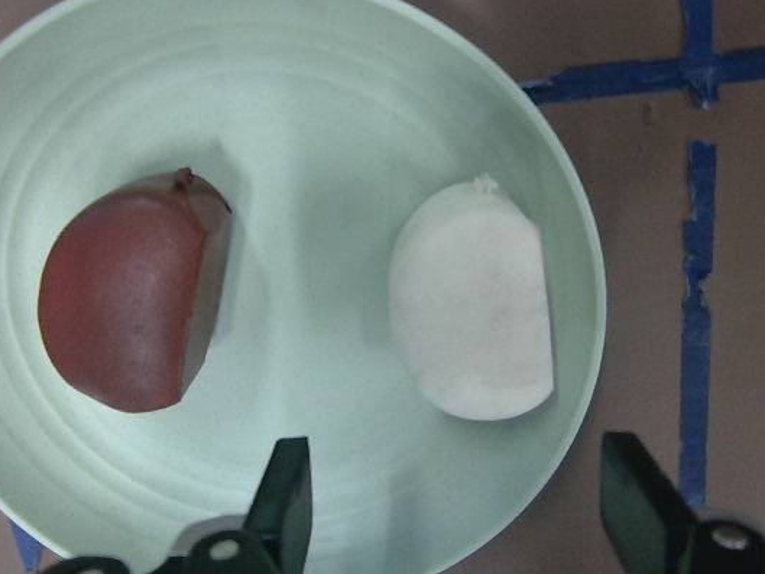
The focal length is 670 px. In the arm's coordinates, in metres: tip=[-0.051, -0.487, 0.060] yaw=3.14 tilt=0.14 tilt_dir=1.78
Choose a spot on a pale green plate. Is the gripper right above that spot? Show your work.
Pale green plate: at (326, 103)
Spot straight below the gripper: (444, 417)
Error right in the image ≈ -0.031 m
Error up in the image ≈ 0.084 m
Image right, in the arm's axes = (cos(yaw), sin(yaw)) = (cos(3.14), sin(3.14)) = (-1.000, 0.002)
Image up, in the arm's axes = (-sin(yaw), cos(yaw)) = (-0.002, -1.000)
Move = error right × image right + error up × image up = -0.031 × (-1.000, 0.002) + 0.084 × (-0.002, -1.000) = (0.031, -0.084) m
Goal = tip + move = (-0.051, -0.487) + (0.031, -0.084) = (-0.020, -0.571) m
Length of the move = √(0.031² + (-0.084)²) = 0.090 m
Lined up (within 0.02 m)? 0.090 ≥ 0.02, so no
